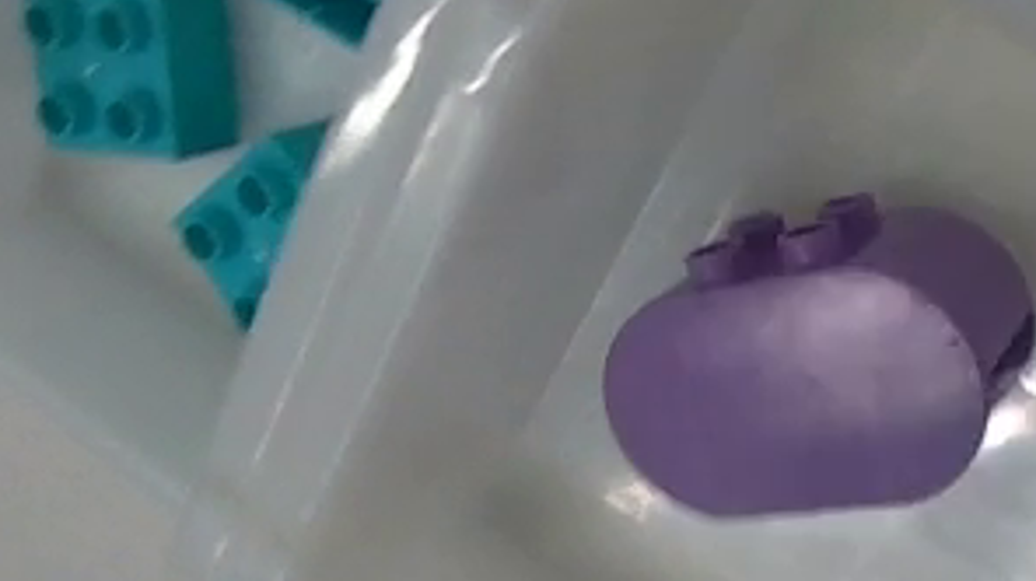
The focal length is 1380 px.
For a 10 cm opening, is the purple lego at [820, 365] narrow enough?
yep
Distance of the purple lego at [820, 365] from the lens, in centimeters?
20.8
